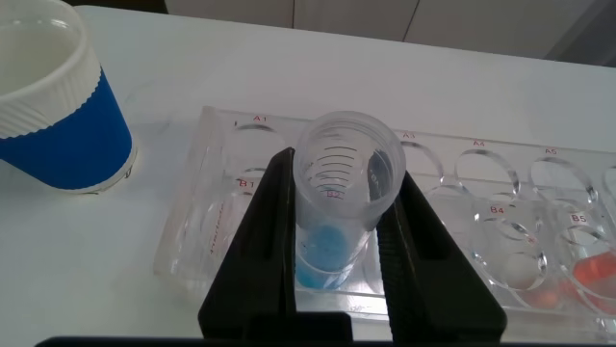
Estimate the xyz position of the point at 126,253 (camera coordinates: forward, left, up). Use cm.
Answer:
(17.9, 10.2, -4.7)

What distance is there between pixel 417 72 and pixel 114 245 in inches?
10.42

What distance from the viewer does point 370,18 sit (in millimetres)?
1026

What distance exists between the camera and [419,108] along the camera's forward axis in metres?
0.253

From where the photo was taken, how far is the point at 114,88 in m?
0.243

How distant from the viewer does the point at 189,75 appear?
0.828 feet

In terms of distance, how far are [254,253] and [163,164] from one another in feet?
0.516

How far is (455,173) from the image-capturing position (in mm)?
148

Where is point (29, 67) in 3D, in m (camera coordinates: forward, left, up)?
(0.136, 0.121, 0.046)

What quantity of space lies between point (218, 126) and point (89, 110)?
0.068 meters

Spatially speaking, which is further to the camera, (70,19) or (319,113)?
(319,113)

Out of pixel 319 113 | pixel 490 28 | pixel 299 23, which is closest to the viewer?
pixel 319 113

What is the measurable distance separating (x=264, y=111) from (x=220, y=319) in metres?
0.195

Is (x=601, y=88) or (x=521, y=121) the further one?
(x=601, y=88)

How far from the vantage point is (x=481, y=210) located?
5.60 inches

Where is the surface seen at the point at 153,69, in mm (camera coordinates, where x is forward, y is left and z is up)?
(254, 122, 84)

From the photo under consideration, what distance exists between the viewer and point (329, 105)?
249 mm

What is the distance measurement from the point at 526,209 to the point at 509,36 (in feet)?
2.991

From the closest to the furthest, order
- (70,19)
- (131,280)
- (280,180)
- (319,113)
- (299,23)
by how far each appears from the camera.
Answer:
(280,180) < (70,19) < (131,280) < (319,113) < (299,23)

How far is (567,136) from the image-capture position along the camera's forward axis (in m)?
0.250

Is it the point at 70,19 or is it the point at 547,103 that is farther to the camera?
the point at 547,103

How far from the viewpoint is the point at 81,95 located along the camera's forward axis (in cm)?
14.4

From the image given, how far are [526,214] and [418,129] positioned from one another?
0.374 ft
